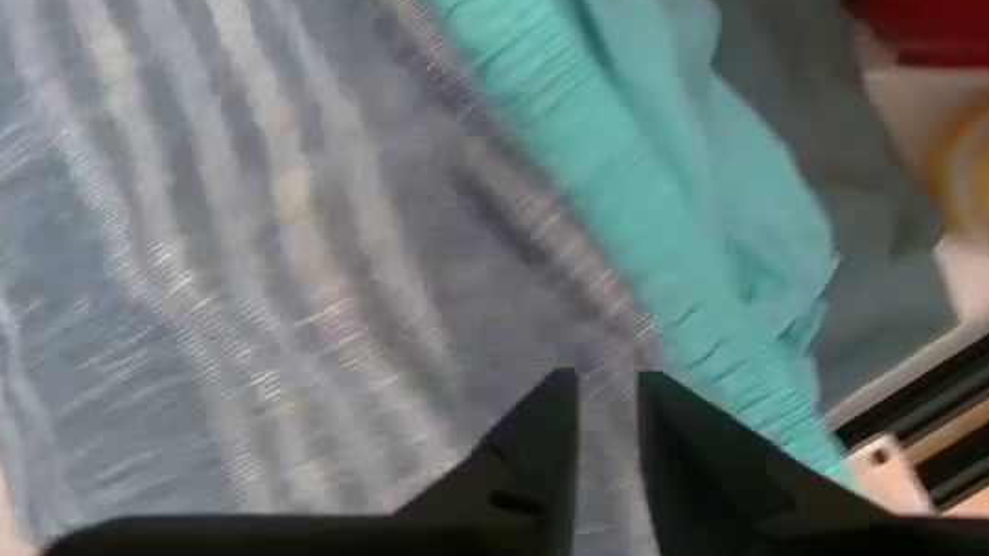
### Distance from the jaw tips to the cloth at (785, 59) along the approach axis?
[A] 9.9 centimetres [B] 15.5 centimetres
B

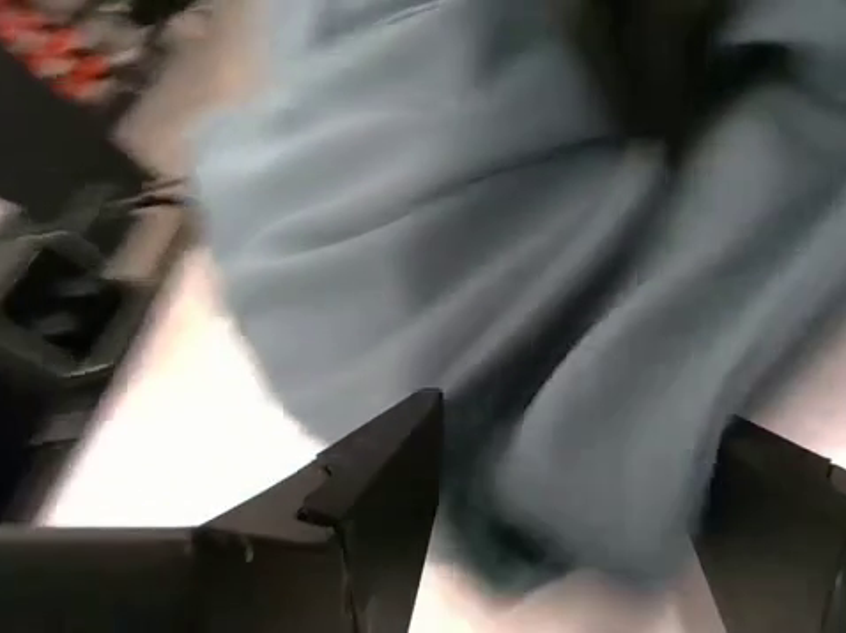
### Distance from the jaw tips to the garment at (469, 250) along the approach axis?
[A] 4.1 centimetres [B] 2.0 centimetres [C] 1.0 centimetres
A

